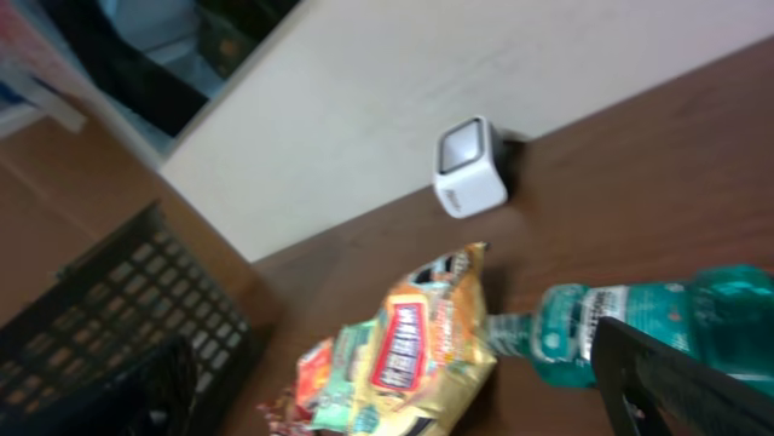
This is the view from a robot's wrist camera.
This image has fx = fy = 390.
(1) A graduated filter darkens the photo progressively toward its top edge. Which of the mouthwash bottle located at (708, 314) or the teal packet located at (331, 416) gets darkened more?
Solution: the mouthwash bottle
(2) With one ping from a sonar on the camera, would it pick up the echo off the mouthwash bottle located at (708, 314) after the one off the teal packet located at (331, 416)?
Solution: no
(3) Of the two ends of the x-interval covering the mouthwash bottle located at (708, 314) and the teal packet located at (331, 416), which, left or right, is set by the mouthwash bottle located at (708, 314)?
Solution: right
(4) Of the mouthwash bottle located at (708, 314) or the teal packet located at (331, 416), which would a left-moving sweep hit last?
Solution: the teal packet
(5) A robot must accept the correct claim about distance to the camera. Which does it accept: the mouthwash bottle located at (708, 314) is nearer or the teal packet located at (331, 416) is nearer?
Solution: the mouthwash bottle is nearer
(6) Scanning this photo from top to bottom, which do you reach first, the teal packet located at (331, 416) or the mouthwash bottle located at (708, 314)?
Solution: the mouthwash bottle
